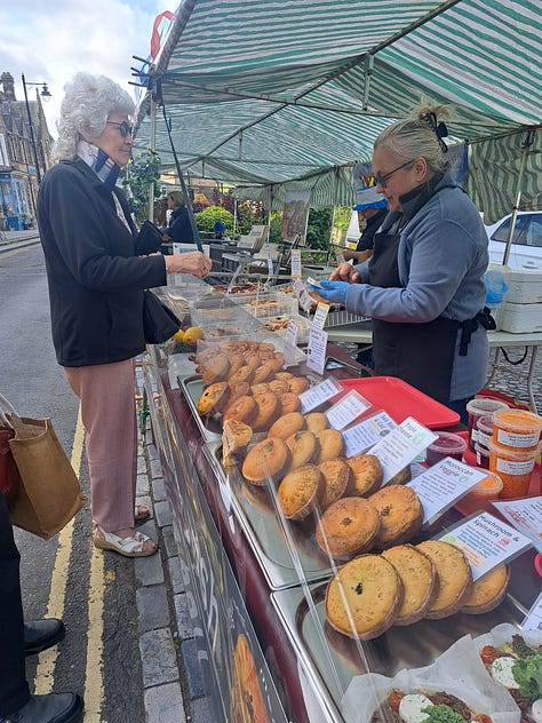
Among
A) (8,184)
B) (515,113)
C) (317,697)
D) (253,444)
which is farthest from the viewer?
(8,184)

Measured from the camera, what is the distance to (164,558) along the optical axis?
8.63ft

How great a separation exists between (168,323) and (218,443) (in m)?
1.12

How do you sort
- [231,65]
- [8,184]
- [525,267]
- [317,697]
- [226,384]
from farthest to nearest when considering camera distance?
[8,184] → [525,267] → [231,65] → [226,384] → [317,697]

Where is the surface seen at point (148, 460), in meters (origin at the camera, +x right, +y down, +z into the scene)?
(-0.99, 0.80, 3.69)

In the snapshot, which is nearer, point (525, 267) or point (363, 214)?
point (363, 214)

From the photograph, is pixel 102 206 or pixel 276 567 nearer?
pixel 276 567

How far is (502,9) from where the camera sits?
2727 mm

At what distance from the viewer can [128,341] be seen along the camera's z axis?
7.23 feet

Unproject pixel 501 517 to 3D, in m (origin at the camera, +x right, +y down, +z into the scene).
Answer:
(0.52, 0.35, 1.04)

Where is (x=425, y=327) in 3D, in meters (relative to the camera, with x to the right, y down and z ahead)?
(0.71, -0.15, 2.09)

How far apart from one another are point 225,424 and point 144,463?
8.20 feet

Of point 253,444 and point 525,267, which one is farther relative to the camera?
point 525,267

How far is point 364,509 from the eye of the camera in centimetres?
94

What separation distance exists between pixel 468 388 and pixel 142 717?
1988 mm

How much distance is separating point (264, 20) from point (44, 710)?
3.73 m

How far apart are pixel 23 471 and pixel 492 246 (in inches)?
369

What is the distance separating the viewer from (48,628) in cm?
211

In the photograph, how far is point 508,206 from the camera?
16.3 feet

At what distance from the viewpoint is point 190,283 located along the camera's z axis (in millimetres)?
3275

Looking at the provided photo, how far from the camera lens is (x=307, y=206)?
1067 cm

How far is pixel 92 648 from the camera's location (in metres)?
2.11

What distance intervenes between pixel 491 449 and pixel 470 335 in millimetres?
1024
